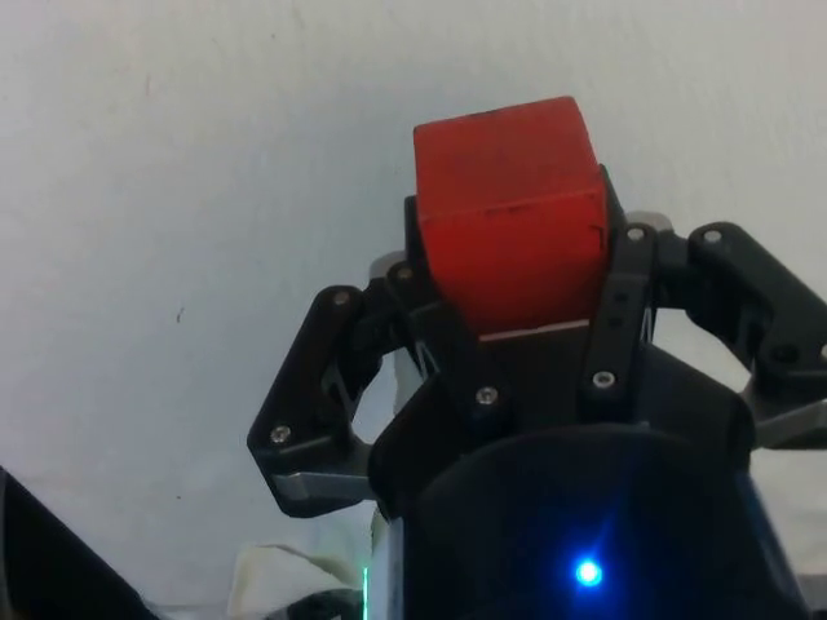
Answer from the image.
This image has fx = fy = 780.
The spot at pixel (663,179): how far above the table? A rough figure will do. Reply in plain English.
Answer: Its height is 0.00 meters.
